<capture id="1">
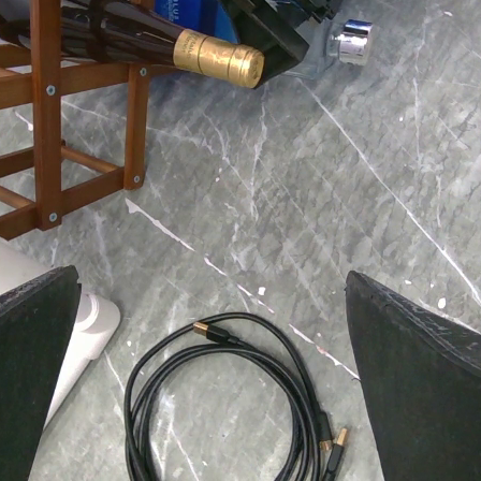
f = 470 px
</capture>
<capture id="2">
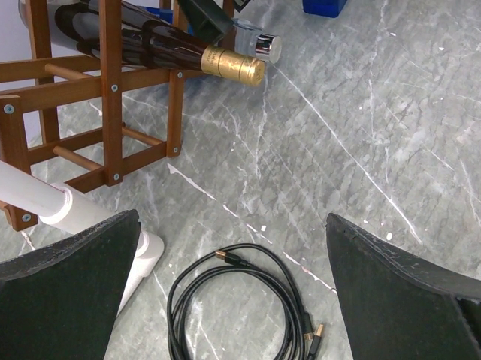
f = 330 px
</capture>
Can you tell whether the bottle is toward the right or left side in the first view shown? left
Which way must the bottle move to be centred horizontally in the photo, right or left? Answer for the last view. right
